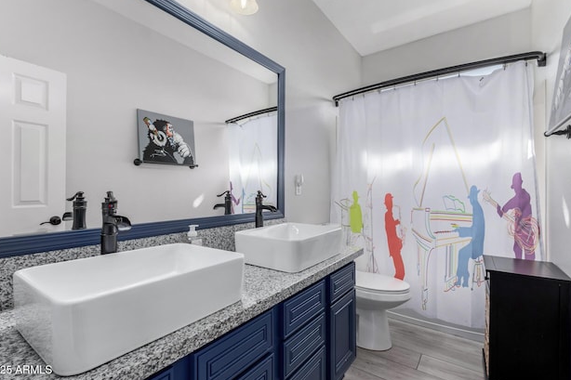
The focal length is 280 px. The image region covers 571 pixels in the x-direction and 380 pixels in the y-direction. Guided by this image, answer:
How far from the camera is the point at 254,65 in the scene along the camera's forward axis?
5.67 ft

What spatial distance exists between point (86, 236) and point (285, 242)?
74 centimetres

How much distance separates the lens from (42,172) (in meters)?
0.90

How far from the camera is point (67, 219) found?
0.95 metres

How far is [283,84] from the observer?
6.37ft

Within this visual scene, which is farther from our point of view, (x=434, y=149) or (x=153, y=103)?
(x=434, y=149)

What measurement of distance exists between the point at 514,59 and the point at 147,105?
2.31 meters

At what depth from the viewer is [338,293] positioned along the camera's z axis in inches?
59.9

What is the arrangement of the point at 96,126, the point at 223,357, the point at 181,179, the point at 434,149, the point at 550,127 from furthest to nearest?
the point at 434,149, the point at 550,127, the point at 181,179, the point at 96,126, the point at 223,357

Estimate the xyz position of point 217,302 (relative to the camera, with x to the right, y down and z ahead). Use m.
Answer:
(-0.20, 0.33, 0.83)

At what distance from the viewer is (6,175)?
83 centimetres

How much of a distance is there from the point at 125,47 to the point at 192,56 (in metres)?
0.32

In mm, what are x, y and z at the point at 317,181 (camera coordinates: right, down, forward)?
(278, -73, 2467)

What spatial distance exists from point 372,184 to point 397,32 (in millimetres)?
1498

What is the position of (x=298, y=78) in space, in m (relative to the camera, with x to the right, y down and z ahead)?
(0.09, -0.84, 2.13)

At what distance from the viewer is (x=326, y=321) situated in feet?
4.69

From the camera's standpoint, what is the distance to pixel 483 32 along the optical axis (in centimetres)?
253

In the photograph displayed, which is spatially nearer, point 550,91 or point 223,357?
point 223,357

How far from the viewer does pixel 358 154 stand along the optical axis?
8.46ft

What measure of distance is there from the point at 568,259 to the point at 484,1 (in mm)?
2059

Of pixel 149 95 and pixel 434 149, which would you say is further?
pixel 434 149

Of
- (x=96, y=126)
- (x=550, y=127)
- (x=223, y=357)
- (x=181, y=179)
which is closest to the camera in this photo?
(x=223, y=357)

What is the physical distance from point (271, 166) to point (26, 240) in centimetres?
127
